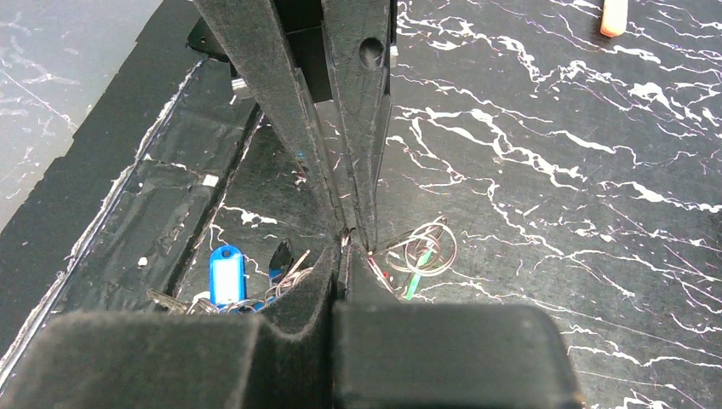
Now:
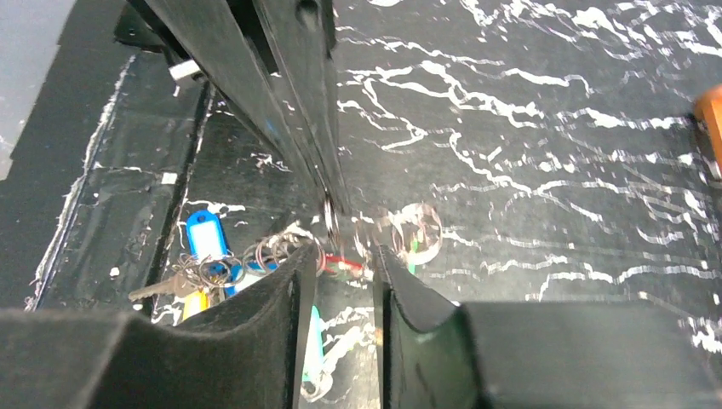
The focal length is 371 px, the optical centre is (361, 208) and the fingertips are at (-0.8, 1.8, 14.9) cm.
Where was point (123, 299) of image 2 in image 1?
[144, 290]
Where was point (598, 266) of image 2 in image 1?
[625, 346]
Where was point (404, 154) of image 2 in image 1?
[441, 196]
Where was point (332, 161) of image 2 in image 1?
[366, 195]
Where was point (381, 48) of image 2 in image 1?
[433, 90]
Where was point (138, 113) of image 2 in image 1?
[194, 115]
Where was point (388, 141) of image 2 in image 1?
[426, 181]
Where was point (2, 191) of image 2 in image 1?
[59, 167]
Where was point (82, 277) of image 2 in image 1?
[112, 261]
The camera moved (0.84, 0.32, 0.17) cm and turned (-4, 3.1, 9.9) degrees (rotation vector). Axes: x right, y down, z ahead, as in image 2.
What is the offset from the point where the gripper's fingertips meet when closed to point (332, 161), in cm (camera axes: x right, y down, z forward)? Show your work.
In image 1: (366, 195)
Lens distortion: small
Without the rotation = (366, 195) rotated by (4, -3.1, -9.9) degrees = (341, 170)
Parallax in x = 341 - 332 = 9 px, too small to triangulate
Depth by eye ≈ 14.2 cm
Right of the camera = (x - centre x) · depth / focal length = (332 - 361) · 14.2 / 371 = -1.1 cm
Down from the camera = (y - centre y) · depth / focal length = (161 - 208) · 14.2 / 371 = -1.8 cm
From the fingertips = (right, down, depth) - fingertips = (-1.1, -1.8, 14.2) - (-0.8, 1.8, 14.9) = (-0.3, -3.6, -0.7) cm
Between the fingers? no
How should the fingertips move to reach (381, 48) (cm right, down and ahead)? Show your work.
In image 1: (433, 90)
Lens distortion: small
Without the rotation = (433, 90) rotated by (4, -3.1, -9.9) degrees = (390, 53)
Parallax in x = 390 - 381 = 9 px, too small to triangulate
Depth by eye ≈ 33.6 cm
Right of the camera = (x - centre x) · depth / focal length = (381 - 361) · 33.6 / 371 = 1.8 cm
Down from the camera = (y - centre y) · depth / focal length = (48 - 208) · 33.6 / 371 = -14.5 cm
From the fingertips = (right, down, depth) - fingertips = (1.8, -14.5, 33.6) - (-0.8, 1.8, 14.9) = (2.6, -16.3, 18.7) cm
Between the fingers? no
